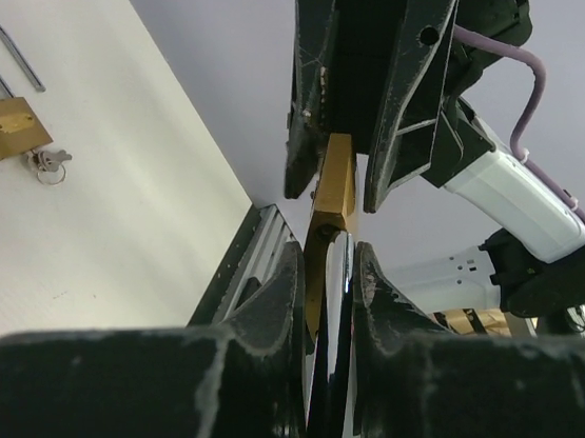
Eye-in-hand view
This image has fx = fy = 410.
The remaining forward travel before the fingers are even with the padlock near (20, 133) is 18.0 cm.
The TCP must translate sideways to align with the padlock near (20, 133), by 26.3 cm left.
